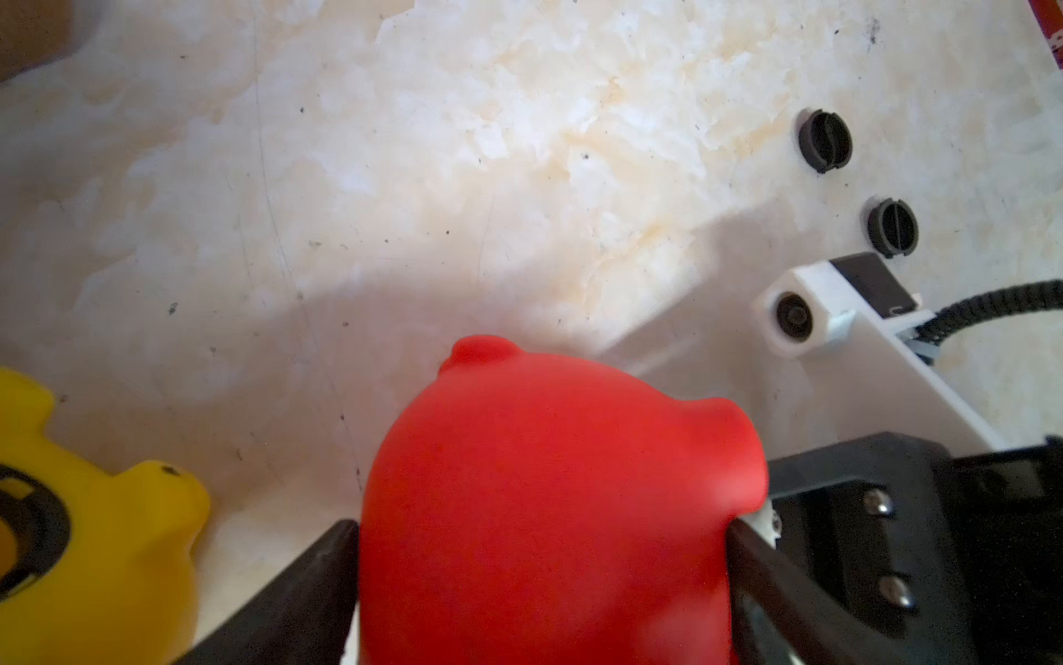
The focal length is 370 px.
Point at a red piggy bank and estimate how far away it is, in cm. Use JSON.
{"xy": [558, 488], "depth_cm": 7.4}
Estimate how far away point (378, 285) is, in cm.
15.8
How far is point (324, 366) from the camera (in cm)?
14.9
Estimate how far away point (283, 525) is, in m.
0.14
